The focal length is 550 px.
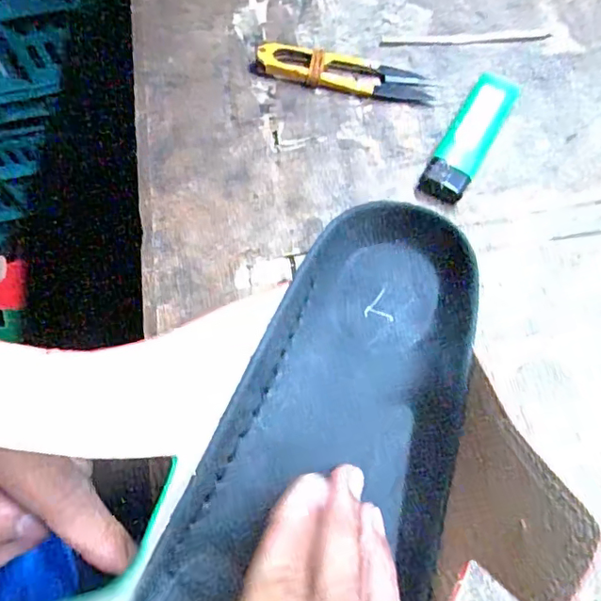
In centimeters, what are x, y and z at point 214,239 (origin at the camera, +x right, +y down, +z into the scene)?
(-4.3, -3.0, 27.7)

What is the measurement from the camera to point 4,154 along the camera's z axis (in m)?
0.660

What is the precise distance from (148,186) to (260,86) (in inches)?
3.44

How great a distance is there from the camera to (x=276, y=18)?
0.337 m

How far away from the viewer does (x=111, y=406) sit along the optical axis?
0.175m

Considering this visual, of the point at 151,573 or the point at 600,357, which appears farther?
the point at 600,357

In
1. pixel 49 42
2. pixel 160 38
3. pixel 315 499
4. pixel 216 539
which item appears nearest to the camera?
pixel 315 499

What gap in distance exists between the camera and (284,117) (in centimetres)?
30.6

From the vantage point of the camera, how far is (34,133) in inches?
25.24

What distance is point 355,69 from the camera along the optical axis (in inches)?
12.38

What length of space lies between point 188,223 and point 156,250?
0.021m

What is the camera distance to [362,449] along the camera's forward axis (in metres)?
0.225

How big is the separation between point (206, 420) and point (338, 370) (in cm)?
6.1

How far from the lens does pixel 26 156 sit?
67.2 cm

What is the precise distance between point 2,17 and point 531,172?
0.499 meters

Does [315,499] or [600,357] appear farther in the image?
[600,357]

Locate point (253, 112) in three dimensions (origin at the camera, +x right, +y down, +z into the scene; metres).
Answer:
(-0.026, -0.105, 0.309)

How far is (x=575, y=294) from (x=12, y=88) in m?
0.586

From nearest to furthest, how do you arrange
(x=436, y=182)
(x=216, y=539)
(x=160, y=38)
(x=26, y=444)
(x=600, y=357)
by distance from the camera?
(x=26, y=444)
(x=216, y=539)
(x=600, y=357)
(x=436, y=182)
(x=160, y=38)

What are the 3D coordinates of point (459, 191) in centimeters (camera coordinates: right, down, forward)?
(7.9, -5.4, 27.5)

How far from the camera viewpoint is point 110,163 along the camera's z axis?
2.327 ft

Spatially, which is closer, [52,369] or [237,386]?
[52,369]

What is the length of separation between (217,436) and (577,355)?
0.163m
